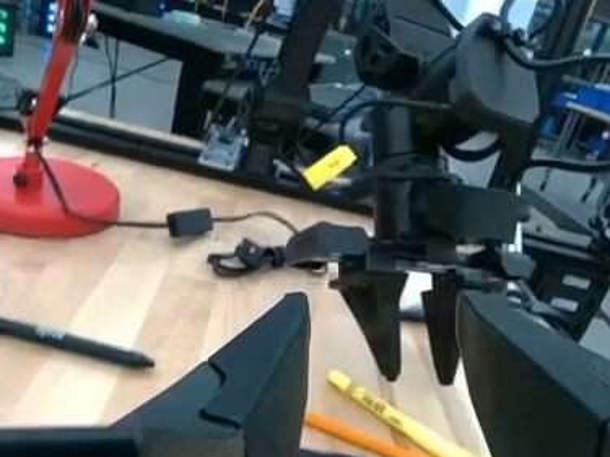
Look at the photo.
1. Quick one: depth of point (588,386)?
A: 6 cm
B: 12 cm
A: 6 cm
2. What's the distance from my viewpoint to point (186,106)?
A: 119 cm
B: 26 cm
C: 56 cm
A: 119 cm
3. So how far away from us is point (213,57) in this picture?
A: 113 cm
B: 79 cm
A: 113 cm
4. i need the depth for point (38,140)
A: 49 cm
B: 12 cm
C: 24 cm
A: 49 cm
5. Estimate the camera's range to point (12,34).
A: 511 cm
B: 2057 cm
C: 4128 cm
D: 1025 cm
A: 511 cm
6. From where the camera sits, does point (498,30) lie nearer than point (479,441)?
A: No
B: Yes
B: Yes
